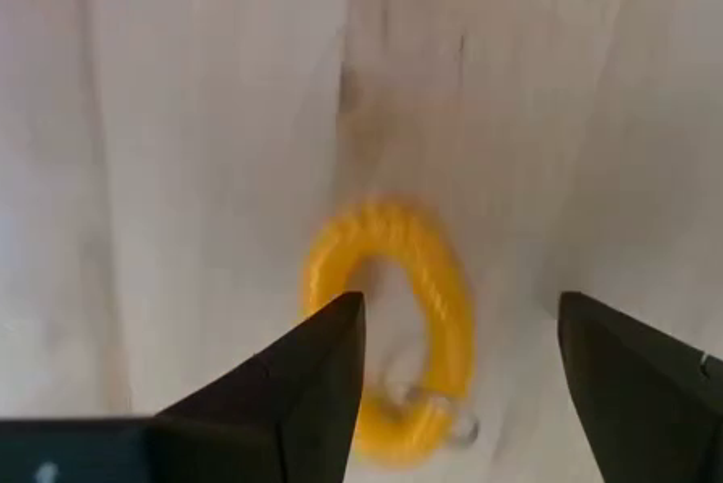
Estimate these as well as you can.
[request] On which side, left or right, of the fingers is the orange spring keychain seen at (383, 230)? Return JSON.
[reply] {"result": "left"}
